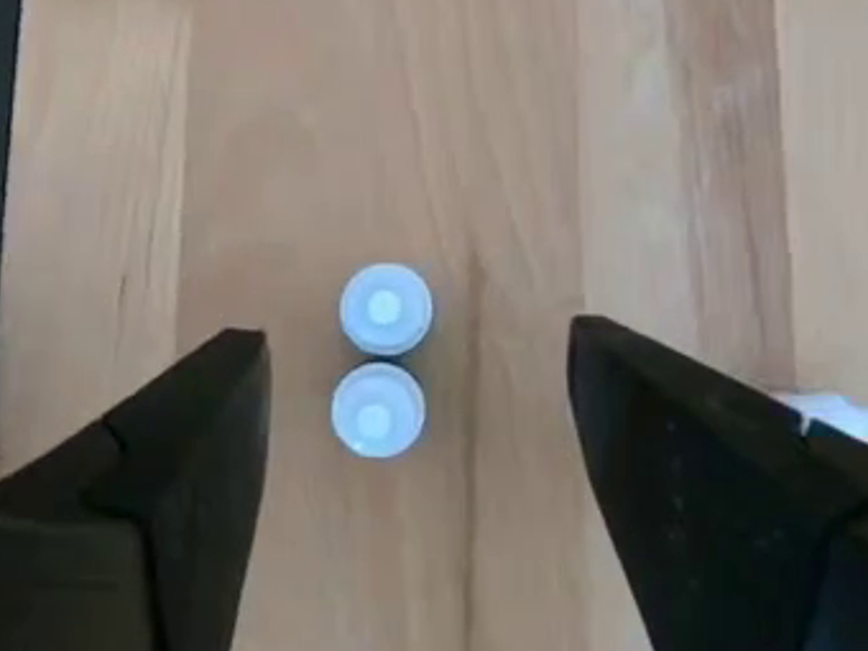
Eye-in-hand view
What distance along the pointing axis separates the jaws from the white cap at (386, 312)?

0.036m

